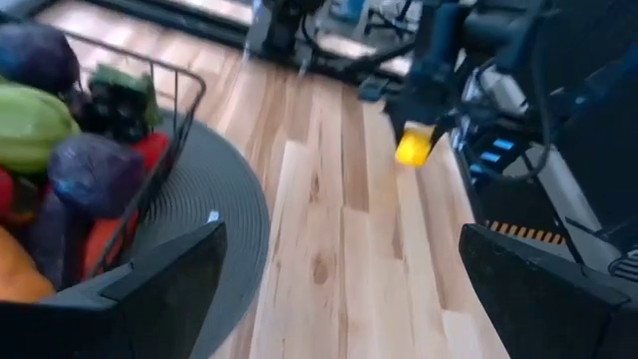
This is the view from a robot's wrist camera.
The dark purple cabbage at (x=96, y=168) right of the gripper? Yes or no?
no
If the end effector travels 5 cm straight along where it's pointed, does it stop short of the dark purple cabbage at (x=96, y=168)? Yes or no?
yes
